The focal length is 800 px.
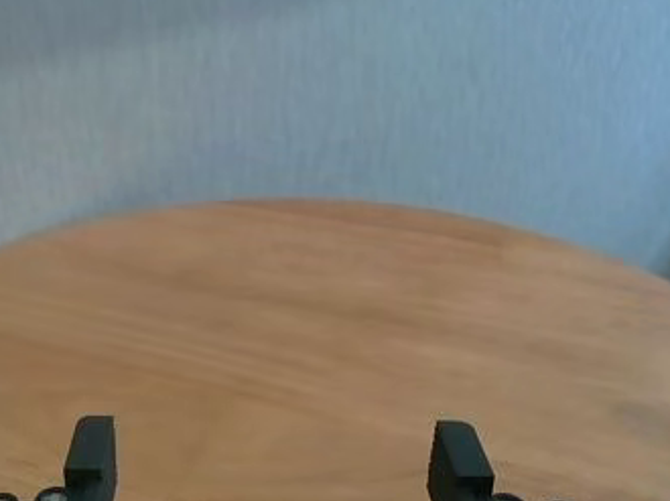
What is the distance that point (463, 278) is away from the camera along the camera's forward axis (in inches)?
20.03

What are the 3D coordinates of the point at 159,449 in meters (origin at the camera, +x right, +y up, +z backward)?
(-0.083, -0.094, -0.368)

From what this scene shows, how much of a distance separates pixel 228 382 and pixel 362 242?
16.6 centimetres

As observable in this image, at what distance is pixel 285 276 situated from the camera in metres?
0.503

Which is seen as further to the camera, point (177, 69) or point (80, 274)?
point (177, 69)

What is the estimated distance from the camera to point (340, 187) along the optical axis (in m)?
0.764

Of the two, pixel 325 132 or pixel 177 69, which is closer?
pixel 177 69

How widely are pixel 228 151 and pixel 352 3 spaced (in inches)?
6.62

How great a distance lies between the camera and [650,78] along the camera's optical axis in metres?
1.166

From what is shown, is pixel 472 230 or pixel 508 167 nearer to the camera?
pixel 472 230

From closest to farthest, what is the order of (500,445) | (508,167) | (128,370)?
(500,445) < (128,370) < (508,167)

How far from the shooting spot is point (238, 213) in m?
0.571

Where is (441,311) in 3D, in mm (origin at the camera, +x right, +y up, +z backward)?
(60, -35, -477)

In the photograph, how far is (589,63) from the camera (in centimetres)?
101.9

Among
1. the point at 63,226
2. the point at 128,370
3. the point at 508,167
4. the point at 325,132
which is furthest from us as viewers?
the point at 508,167

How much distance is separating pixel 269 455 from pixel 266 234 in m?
0.207

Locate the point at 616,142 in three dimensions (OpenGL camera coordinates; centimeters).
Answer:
(38.7, 15.1, -117.0)

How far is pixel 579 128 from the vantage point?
107.1 centimetres

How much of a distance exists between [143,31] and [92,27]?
41mm

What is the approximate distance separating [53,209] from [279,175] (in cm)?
21.8

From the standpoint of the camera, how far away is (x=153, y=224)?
0.555 metres

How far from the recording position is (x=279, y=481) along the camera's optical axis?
35.6cm

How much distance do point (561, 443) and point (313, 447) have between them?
11.5cm
